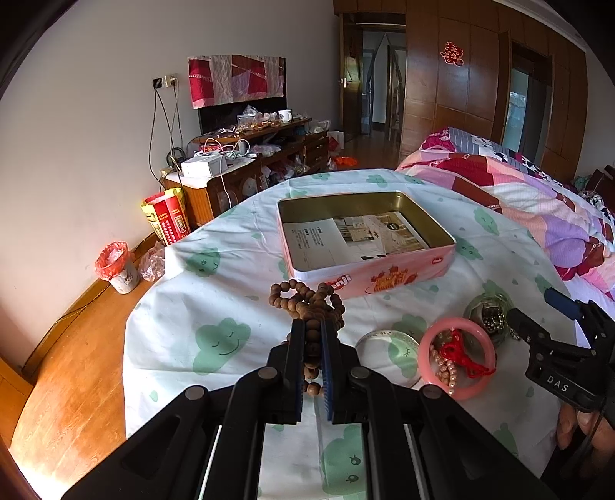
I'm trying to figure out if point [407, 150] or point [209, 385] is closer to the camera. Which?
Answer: Point [209, 385], by the look of it.
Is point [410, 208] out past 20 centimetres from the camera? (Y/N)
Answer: Y.
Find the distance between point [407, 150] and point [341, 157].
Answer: ~112.5 centimetres
